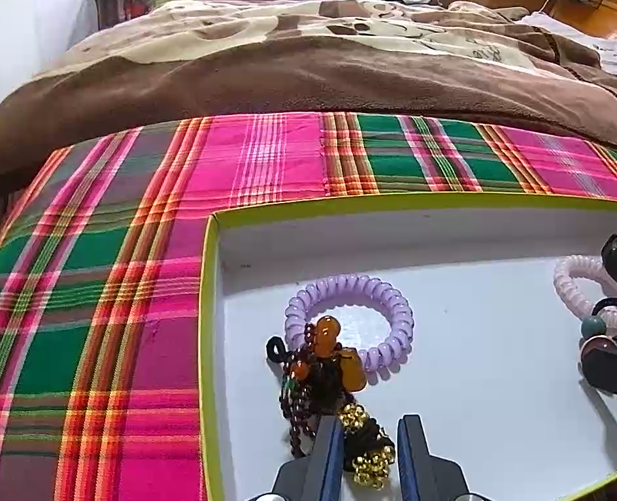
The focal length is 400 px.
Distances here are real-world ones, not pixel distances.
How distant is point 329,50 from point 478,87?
29.4 cm

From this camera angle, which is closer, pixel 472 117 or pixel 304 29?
pixel 472 117

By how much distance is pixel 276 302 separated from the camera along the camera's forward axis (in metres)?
0.182

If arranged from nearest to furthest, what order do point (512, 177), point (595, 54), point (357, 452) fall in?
point (357, 452) < point (512, 177) < point (595, 54)

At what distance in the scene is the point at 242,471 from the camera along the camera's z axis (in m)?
0.122

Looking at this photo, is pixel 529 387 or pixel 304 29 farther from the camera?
pixel 304 29

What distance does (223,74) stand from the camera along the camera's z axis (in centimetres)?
63.2

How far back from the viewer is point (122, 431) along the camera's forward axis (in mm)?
135

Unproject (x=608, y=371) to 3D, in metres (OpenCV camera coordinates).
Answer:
(0.126, 0.047, 0.130)

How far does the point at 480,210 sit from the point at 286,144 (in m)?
0.162

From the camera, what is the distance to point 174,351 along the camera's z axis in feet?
0.538

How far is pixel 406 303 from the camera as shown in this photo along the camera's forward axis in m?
0.170

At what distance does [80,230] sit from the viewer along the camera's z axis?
0.233 metres

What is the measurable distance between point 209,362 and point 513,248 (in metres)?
0.175

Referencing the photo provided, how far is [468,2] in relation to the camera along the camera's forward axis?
1.331 meters

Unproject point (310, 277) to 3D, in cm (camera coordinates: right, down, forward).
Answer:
(0.1, 1.3, 19.3)

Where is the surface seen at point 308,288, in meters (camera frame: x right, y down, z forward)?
(0.000, 0.017, 0.177)

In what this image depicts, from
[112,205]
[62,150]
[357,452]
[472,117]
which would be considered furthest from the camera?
[472,117]

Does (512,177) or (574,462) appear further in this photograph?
(512,177)

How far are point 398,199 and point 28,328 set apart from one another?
20.4cm

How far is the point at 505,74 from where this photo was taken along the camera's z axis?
761mm

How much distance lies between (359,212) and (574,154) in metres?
0.286

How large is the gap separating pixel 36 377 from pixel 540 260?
27.4 centimetres
